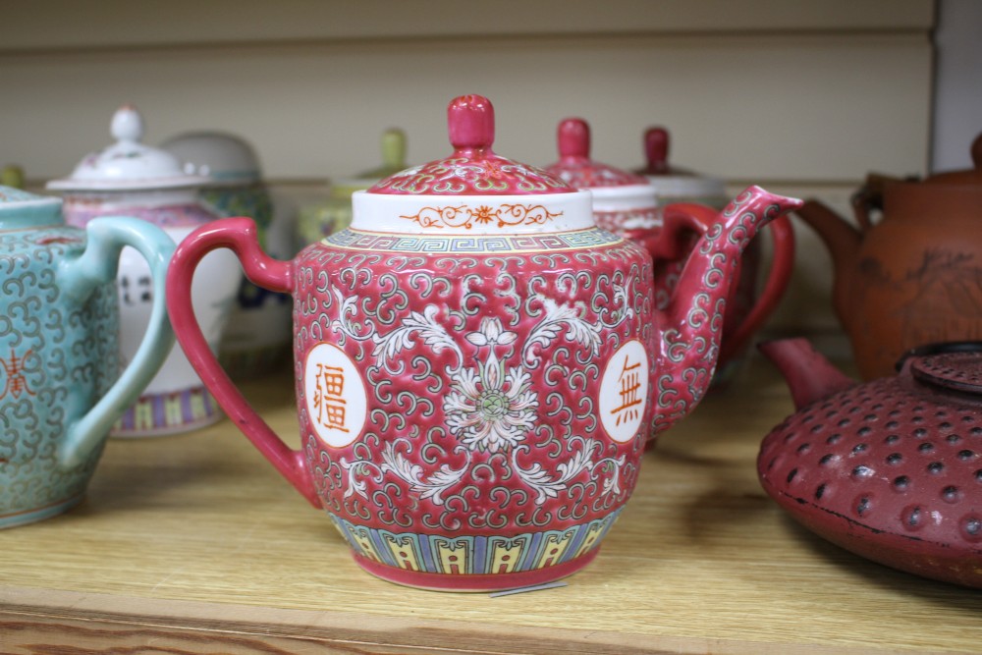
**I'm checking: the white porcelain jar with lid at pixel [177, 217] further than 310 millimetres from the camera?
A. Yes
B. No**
A. Yes

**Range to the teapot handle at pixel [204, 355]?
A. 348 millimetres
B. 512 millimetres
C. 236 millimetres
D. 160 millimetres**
B. 512 millimetres

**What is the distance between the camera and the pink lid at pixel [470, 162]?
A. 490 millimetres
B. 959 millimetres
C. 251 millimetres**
A. 490 millimetres

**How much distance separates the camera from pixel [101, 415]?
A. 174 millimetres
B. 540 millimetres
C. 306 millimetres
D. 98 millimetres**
B. 540 millimetres

